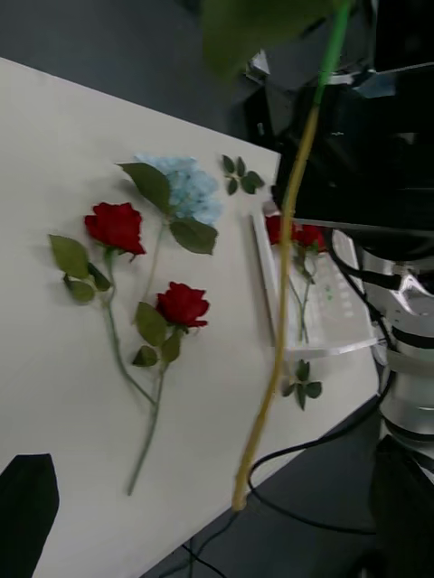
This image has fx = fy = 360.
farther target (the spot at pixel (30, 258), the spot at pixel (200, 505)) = The spot at pixel (200, 505)
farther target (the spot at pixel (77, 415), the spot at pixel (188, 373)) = The spot at pixel (188, 373)
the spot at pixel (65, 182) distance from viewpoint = 20.4 in
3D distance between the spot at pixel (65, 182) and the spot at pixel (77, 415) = 13.0 in
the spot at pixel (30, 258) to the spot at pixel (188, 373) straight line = 11.7 in
